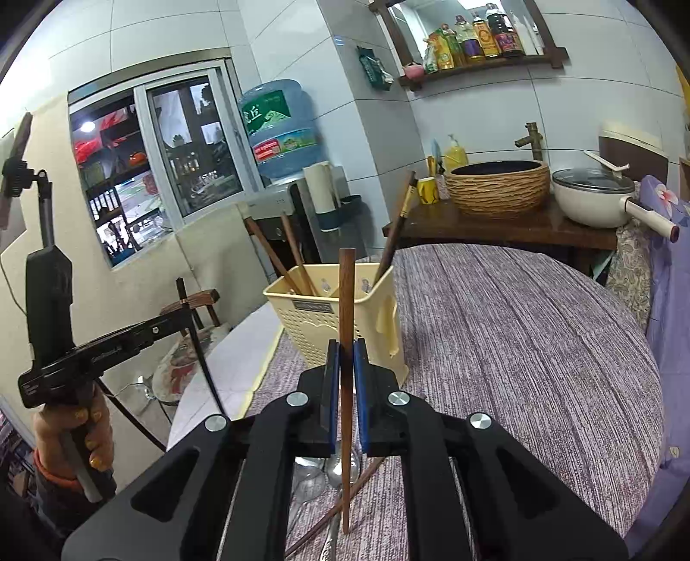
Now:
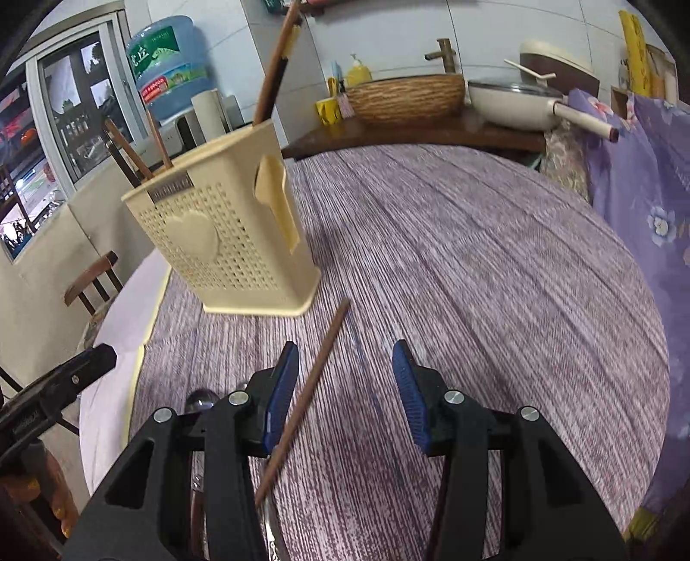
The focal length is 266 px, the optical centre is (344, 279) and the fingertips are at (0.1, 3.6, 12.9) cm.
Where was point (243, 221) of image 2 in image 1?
[364, 340]
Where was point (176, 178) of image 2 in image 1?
[319, 303]
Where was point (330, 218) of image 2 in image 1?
[422, 321]
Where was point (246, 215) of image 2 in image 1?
[367, 338]
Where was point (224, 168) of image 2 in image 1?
[358, 310]
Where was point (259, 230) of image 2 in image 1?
[372, 344]
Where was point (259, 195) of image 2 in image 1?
[378, 328]
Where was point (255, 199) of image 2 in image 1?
[375, 330]
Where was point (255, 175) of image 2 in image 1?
[376, 313]
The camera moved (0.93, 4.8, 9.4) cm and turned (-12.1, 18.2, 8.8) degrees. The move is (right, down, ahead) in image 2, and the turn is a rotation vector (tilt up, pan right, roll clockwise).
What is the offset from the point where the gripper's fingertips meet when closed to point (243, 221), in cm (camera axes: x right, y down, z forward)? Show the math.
Match in image 1: (364, 340)
Lens distortion: too large to triangulate
Depth by eye ≈ 16.4 cm
Right of the camera ≈ -6.7 cm
Down from the camera ≈ -3.8 cm
Offset = (right, down, depth) − fingertips = (-6.7, -3.8, 16.4) − (0.1, 3.6, 12.9) = (-6.8, -7.4, 3.5) cm
If I closed now, would that point be between the fingertips? no
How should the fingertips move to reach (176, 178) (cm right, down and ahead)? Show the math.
Match in image 1: (319, 303)
Lens distortion: too large to triangulate
Depth by eye ≈ 14.3 cm
Right of the camera ≈ -11.3 cm
Down from the camera ≈ -6.8 cm
Offset = (right, down, depth) − fingertips = (-11.3, -6.8, 14.3) − (0.1, 3.6, 12.9) = (-11.4, -10.4, 1.4) cm
If I closed now, would that point be between the fingertips? no
